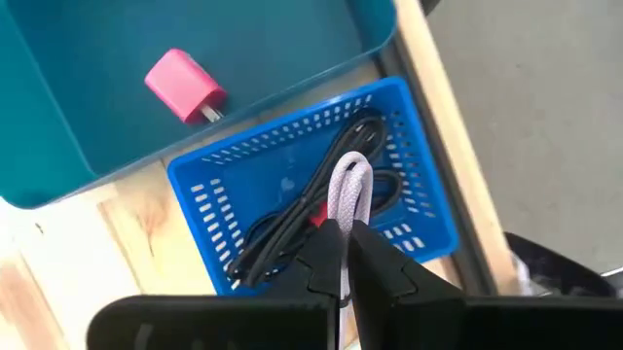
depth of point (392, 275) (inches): 2.6
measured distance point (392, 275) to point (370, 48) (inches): 7.8
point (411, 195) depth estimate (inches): 8.7
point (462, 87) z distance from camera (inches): 40.1
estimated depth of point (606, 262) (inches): 42.3
